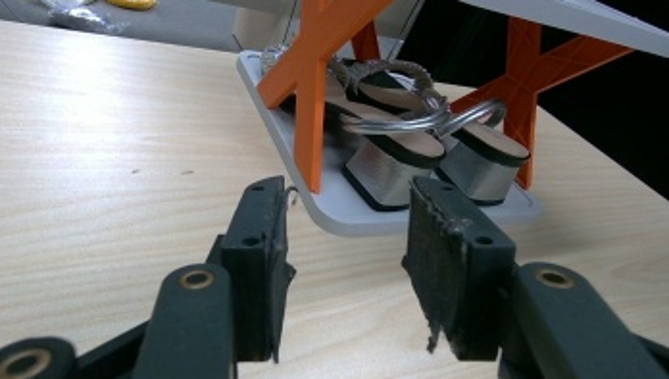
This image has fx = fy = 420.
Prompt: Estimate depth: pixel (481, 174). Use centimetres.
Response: It's roughly 34.3 cm from the lens.

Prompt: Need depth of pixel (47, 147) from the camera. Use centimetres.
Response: That's 24.9 cm.

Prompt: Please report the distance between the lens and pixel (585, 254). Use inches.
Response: Around 15.2 in.

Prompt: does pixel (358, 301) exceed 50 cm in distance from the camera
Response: no

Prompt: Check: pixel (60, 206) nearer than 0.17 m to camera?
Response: no

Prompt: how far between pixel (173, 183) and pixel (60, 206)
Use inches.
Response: About 2.6 in, straight-line.

